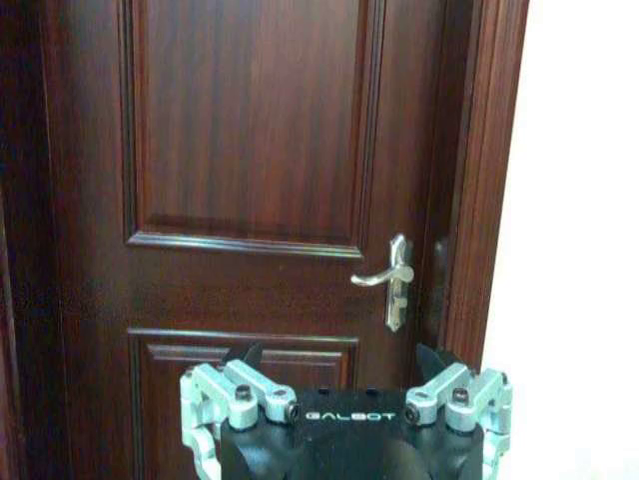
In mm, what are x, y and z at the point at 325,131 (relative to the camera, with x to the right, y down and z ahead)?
(3, -170, 658)

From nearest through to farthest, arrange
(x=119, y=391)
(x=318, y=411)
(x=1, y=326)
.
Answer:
1. (x=318, y=411)
2. (x=1, y=326)
3. (x=119, y=391)

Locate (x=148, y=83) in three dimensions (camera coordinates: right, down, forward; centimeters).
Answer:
(-33.8, -23.1, 62.2)

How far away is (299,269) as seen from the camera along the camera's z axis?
0.696 metres

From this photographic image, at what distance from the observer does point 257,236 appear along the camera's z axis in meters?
0.682

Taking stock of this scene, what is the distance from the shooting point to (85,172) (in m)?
0.636

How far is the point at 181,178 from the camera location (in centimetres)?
65.4

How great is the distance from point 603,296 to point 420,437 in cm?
77.6

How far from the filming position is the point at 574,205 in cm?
64.6

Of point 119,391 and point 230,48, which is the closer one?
point 230,48

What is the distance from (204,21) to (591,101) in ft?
2.438

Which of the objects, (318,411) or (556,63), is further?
(556,63)

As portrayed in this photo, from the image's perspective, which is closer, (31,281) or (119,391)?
(31,281)

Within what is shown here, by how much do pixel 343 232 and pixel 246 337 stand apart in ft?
0.895

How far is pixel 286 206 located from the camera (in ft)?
2.219

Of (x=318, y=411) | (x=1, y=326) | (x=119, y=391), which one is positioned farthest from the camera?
(x=119, y=391)

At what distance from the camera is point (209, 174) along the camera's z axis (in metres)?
0.656

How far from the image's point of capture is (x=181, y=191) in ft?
2.157

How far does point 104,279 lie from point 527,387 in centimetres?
91.7

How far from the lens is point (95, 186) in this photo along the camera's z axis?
642mm

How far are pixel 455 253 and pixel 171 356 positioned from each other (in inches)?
23.92

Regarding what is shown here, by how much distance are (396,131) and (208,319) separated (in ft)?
1.627

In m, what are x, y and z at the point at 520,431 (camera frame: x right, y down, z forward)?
(0.432, 0.309, 0.712)
